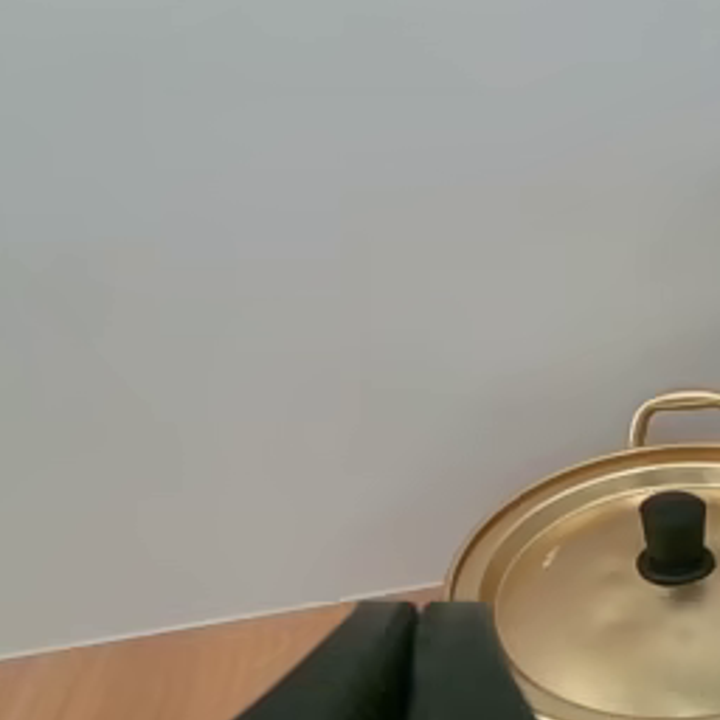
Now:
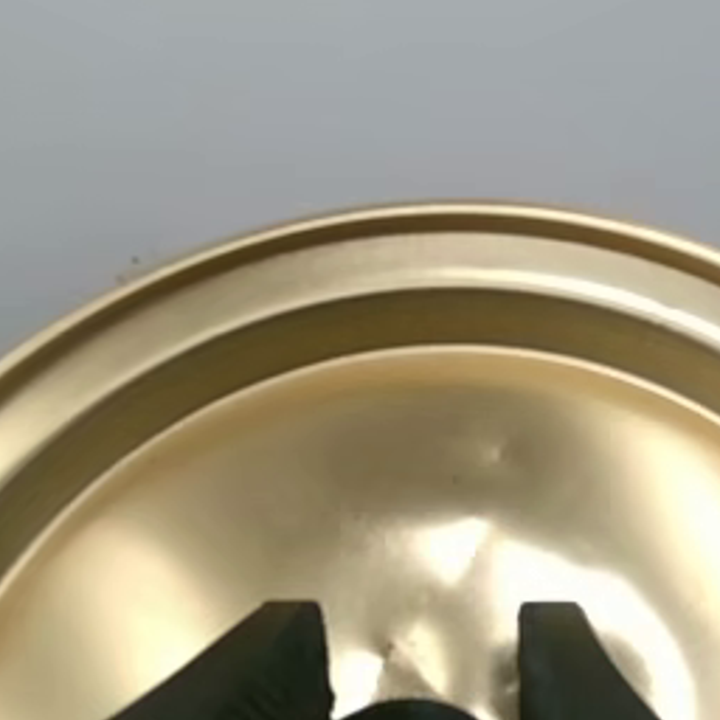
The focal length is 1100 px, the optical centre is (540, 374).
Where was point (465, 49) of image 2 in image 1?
out of view
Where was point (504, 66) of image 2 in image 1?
out of view
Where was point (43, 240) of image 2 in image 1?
out of view
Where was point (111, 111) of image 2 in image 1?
out of view
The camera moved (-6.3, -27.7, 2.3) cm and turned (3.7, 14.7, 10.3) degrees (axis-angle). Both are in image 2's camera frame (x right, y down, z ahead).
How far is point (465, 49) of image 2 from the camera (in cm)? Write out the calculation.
Match in image 1: out of view, so can't triangulate
Estimated depth ≈ 32.3 cm
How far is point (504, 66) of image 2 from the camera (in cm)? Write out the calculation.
Match in image 1: out of view, so can't triangulate
Estimated depth ≈ 32.9 cm
